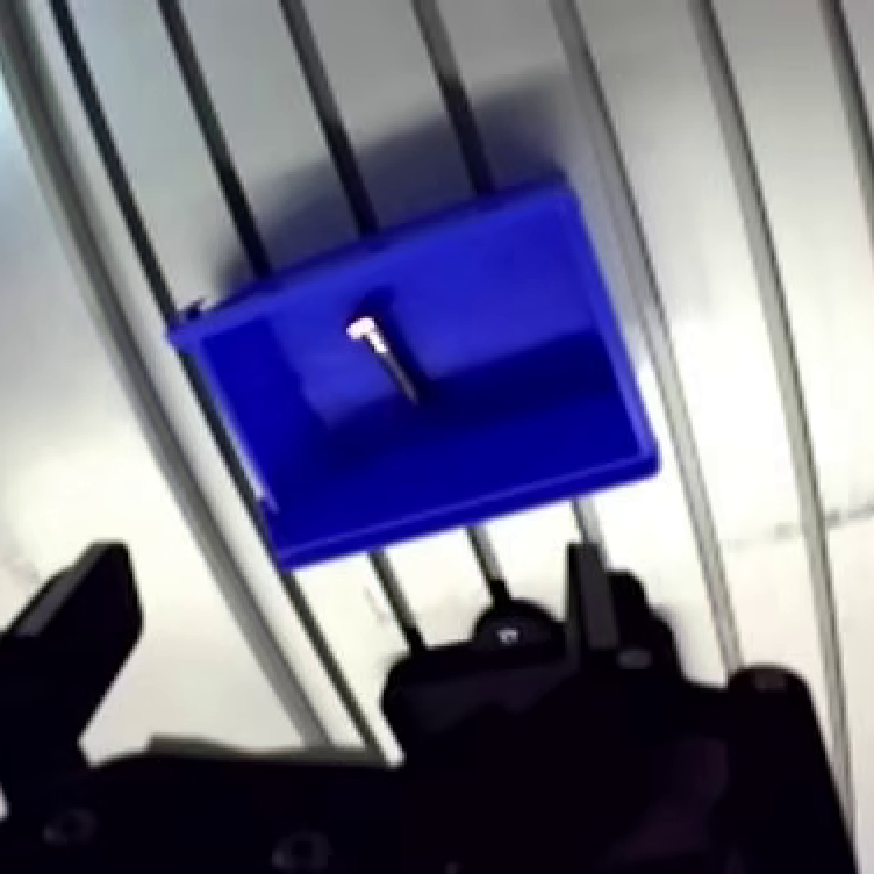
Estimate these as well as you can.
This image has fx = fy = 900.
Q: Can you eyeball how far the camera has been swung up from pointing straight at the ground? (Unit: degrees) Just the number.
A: 25
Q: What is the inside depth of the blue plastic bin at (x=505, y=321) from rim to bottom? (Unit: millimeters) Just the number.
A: 70
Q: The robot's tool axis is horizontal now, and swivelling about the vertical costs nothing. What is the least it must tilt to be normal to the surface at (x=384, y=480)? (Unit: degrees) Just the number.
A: 8
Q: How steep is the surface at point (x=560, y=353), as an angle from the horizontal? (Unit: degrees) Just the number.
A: 5
